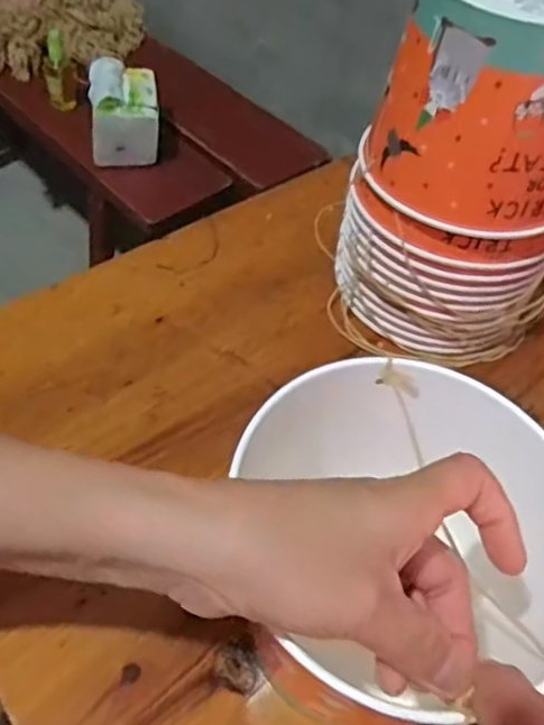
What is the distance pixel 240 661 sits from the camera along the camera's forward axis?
0.385 meters

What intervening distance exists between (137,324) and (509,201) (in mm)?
285

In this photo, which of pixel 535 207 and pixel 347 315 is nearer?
pixel 535 207

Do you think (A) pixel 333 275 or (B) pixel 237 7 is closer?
(A) pixel 333 275

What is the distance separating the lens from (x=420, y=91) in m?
0.415

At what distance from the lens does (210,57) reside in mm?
1396

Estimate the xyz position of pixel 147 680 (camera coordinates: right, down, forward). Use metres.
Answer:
(-0.069, 0.174, 0.376)

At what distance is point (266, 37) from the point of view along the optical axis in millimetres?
1253

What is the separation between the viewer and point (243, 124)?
3.579ft

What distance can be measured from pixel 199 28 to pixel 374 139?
3.611 ft

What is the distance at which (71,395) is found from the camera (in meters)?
0.481

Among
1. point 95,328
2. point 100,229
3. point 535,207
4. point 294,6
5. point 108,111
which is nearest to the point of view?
point 535,207

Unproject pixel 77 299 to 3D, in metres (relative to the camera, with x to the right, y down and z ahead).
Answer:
(-0.156, -0.051, 0.531)

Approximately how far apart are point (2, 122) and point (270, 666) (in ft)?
4.904

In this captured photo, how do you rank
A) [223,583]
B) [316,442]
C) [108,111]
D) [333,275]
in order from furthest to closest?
[108,111]
[333,275]
[316,442]
[223,583]

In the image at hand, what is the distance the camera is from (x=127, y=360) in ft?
1.647

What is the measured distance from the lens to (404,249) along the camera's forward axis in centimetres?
47.9

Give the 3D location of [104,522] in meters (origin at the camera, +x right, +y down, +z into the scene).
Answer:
(-0.058, 0.055, 0.233)

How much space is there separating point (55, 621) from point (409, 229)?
1.102ft

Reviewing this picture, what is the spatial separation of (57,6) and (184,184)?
17.28 inches

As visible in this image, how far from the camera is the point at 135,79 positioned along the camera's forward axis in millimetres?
941

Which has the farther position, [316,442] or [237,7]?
[237,7]

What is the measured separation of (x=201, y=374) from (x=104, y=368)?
7.2 centimetres
